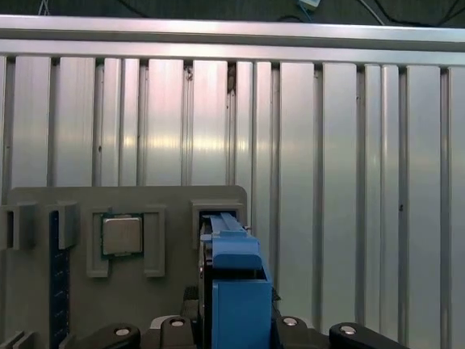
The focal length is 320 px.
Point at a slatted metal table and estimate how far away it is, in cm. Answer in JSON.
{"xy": [338, 182], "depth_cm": 29.2}
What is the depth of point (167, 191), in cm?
27.8
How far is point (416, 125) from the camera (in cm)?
29.6
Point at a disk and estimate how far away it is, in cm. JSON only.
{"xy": [233, 287], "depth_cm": 11.6}
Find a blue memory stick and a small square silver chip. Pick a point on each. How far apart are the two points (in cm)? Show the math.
Blue memory stick: at (54, 279), depth ≈ 25.3 cm
Small square silver chip: at (122, 234), depth ≈ 26.8 cm
Offset across the image ≈ 6.1 cm
Depth offset = 26.8 - 25.3 = 1.5 cm
Distance = √(offset across the image² + depth offset²) = √(6.1² + 1.5²) = 6.3 cm
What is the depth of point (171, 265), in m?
0.275
